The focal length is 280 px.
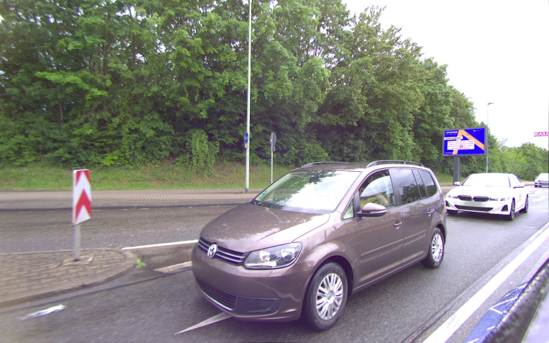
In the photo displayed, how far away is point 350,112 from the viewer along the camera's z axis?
22.5 m

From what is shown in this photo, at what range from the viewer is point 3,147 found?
15361mm

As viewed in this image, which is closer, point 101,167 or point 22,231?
point 22,231

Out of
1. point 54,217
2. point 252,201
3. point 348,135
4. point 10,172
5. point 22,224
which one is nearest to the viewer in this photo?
point 252,201

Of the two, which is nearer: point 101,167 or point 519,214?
point 519,214

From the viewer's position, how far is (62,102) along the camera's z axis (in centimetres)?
1782

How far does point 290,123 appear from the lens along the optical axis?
24.6 meters

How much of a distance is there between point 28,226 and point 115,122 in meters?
10.5

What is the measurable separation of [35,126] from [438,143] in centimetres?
4114

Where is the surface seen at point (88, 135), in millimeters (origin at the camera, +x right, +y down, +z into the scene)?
(-10411, -1830, 16205)

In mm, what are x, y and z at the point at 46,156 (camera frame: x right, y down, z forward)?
(-13277, -650, 16785)

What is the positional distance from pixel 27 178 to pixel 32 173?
0.51 m

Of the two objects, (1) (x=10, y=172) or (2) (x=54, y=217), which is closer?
(2) (x=54, y=217)

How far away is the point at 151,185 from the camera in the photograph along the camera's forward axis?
1650 cm

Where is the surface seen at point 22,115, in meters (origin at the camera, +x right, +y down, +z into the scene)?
(-16.62, -3.38, 18.99)

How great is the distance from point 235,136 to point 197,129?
3.18 m

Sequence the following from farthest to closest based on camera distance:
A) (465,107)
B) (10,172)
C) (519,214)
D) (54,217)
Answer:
(465,107) > (10,172) > (519,214) > (54,217)

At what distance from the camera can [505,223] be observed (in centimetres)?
813

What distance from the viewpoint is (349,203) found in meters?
4.38

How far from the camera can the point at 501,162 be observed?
5033 cm

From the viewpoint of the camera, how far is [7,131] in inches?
610

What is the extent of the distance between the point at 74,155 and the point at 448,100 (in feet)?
121

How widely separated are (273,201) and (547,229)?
7.64m
